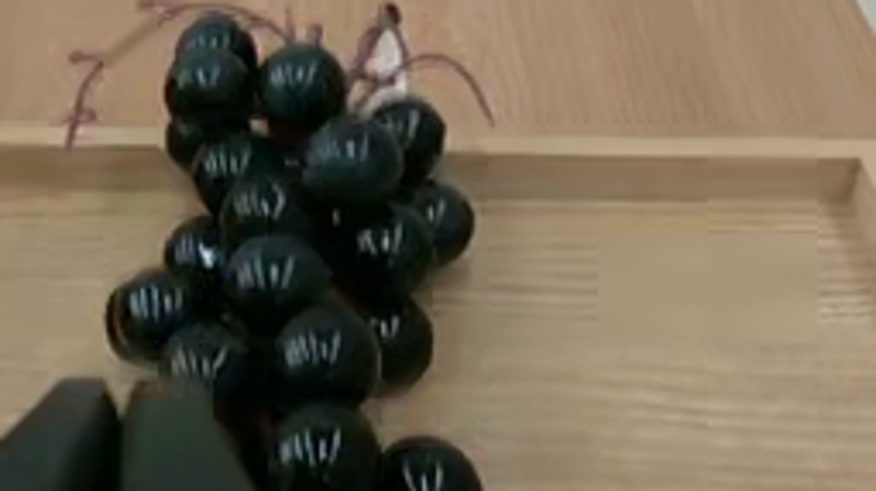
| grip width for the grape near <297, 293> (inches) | 0.8 |
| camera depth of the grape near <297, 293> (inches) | 10.4 |
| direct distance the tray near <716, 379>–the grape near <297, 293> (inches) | 4.2 |
